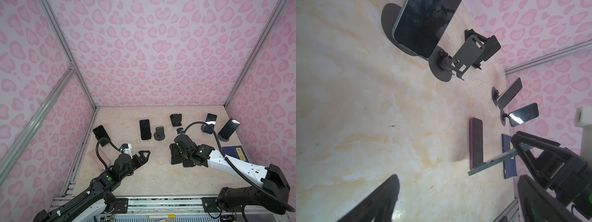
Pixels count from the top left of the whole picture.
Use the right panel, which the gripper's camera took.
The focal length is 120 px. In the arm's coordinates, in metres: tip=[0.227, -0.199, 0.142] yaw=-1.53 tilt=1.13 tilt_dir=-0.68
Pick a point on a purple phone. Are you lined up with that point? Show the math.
Purple phone: pixel (476, 142)
Going straight down, the gripper lands at: (375, 168)
Gap right in the picture ≈ 0.266 m
Gap up in the picture ≈ 0.042 m
Picture right, in the arm's axes = (cos(yaw), sin(yaw)) = (cos(-1.53), sin(-1.53)) = (0.041, -0.999)
Picture up, in the arm's axes = (-sin(yaw), cos(yaw)) = (0.999, 0.041)
Move = gap right × picture right + gap up × picture up = 0.266 × (0.041, -0.999) + 0.042 × (0.999, 0.041) = (0.053, -0.264) m
New position = tip + move = (0.227, -0.199) + (0.053, -0.264) = (0.280, -0.463) m
Length of the move = √(0.053² + (-0.264)²) = 0.269 m
Lined up (within 0.02 m)? 0.269 ≥ 0.02, so no
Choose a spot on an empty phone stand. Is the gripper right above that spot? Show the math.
Empty phone stand: pixel (455, 62)
Going straight down, the gripper lands at: (375, 168)
Gap right in the picture ≈ 0.089 m
Gap up in the picture ≈ 0.181 m
Picture right, in the arm's axes = (cos(yaw), sin(yaw)) = (cos(-1.53), sin(-1.53)) = (0.041, -0.999)
Picture up, in the arm's axes = (-sin(yaw), cos(yaw)) = (0.999, 0.041)
Move = gap right × picture right + gap up × picture up = 0.089 × (0.041, -0.999) + 0.181 × (0.999, 0.041) = (0.184, -0.081) m
New position = tip + move = (0.227, -0.199) + (0.184, -0.081) = (0.411, -0.280) m
Length of the move = √(0.184² + (-0.081)²) = 0.201 m
Lined up (within 0.02 m)? 0.201 ≥ 0.02, so no
